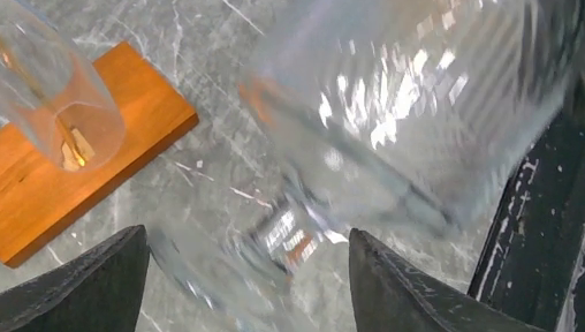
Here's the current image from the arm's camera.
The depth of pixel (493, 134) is one hundred twelve millimetres.
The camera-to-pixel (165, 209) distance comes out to four hundred thirty-nine millimetres.
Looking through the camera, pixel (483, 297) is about three hundred ninety-nine millimetres away.
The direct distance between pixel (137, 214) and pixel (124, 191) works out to twenty-seven millimetres.
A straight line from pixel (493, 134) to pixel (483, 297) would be three hundred twenty-seven millimetres long.
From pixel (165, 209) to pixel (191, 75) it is one hundred forty-five millimetres.
